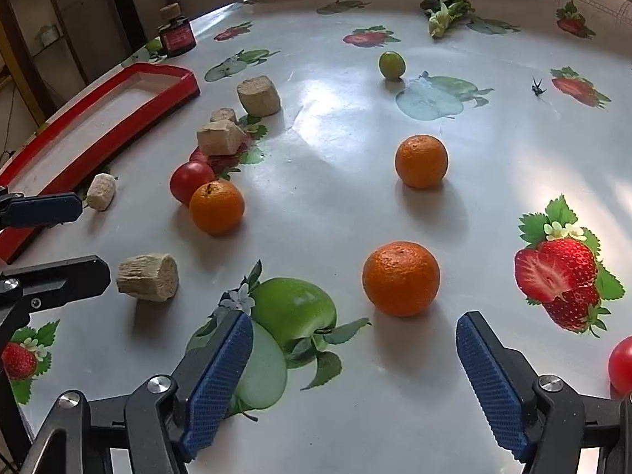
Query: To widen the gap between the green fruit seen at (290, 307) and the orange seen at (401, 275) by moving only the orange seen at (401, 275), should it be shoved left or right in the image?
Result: right
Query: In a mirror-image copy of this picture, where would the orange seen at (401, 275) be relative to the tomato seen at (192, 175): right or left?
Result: left
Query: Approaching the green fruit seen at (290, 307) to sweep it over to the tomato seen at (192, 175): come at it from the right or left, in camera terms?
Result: right
